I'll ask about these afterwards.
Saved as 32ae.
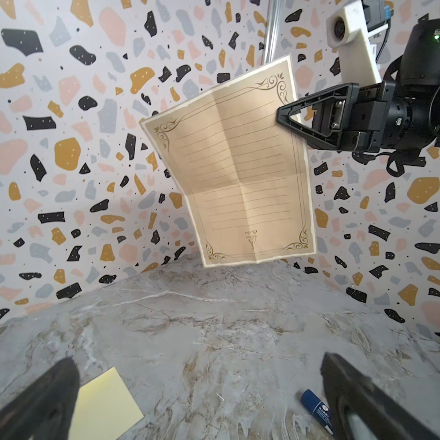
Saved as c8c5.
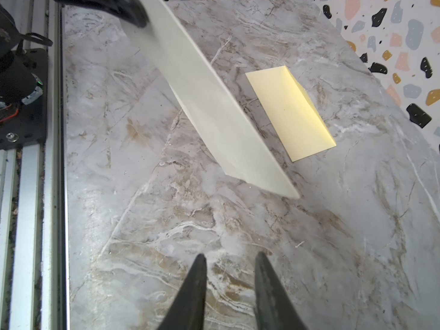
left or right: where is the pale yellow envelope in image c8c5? Right.
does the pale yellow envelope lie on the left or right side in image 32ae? Left.
